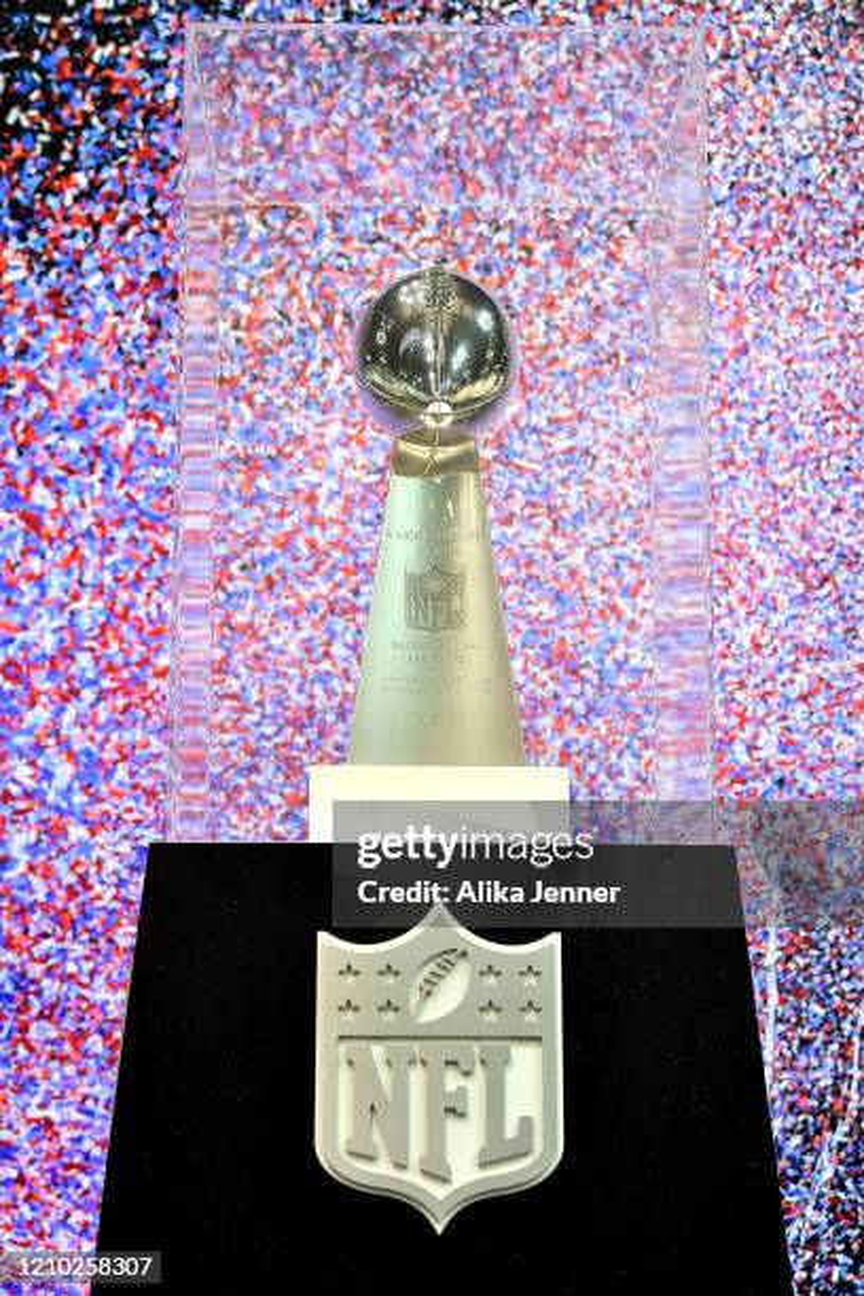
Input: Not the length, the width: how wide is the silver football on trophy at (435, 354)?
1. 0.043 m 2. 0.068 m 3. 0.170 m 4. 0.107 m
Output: 3
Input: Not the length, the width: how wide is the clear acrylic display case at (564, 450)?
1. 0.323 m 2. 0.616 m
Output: 2
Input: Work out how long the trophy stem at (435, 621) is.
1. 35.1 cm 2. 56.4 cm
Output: 1
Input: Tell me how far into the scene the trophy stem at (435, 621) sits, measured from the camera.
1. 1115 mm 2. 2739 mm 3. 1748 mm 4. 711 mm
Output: 2
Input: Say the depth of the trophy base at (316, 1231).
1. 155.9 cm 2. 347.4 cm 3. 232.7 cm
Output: 3
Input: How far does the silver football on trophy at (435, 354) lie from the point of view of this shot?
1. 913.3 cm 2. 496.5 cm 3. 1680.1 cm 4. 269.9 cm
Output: 4
